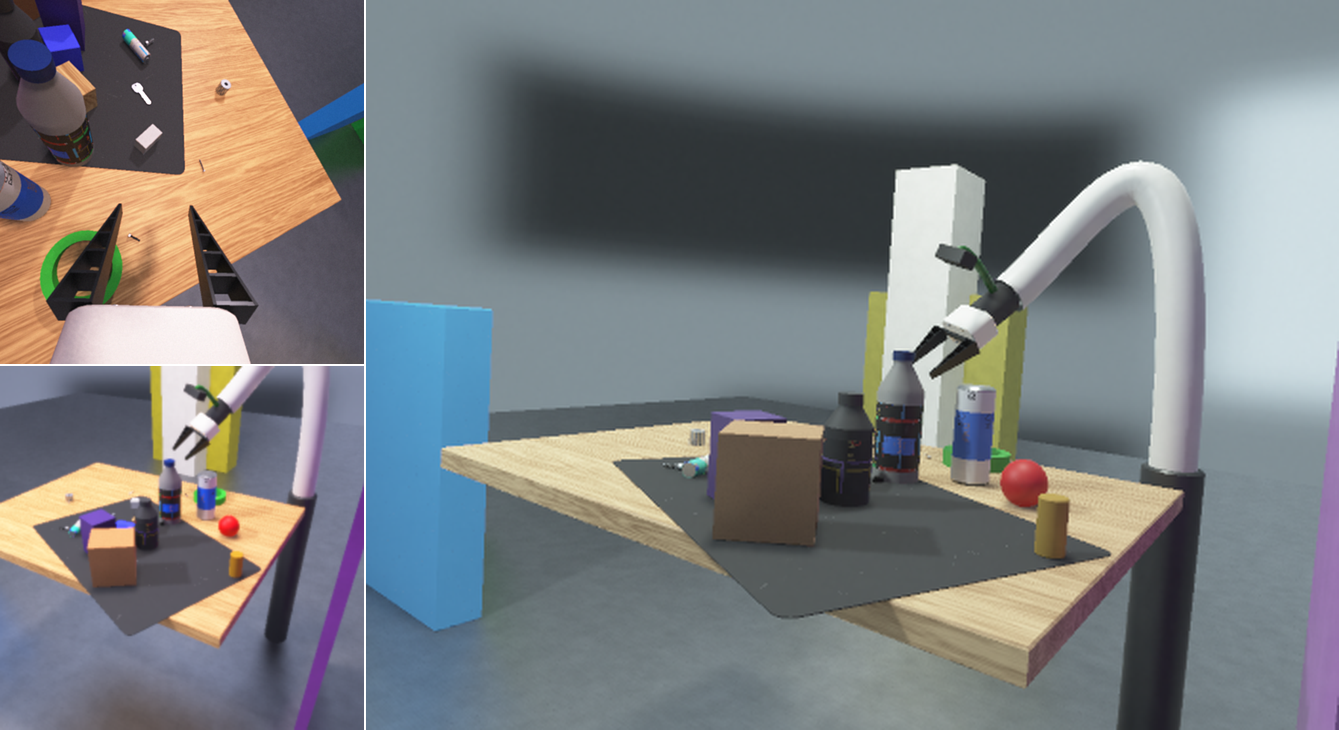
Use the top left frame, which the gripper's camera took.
Between the bolt at pixel x=133, y=238 and the key at pixel x=139, y=91, the greater distance from the camera belongs to the key.
Measured from the camera, point x=311, y=39 is 186.5 centimetres away.
The bottle at pixel x=52, y=104 sits 15.6 centimetres from the camera.
Point x=231, y=199 is farther from the camera than the block at pixel x=148, y=139 by 5.9 centimetres.
From the camera, point x=304, y=128 is more distant than point x=238, y=187 by 82.0 centimetres.
Point x=211, y=8 has a depth from the camera of 50.6 centimetres.
Point x=327, y=230 lies at roughly 129.1 centimetres from the camera.
The distance separating the block at pixel x=148, y=139 and point x=211, y=8 is roughly 45.6 centimetres.
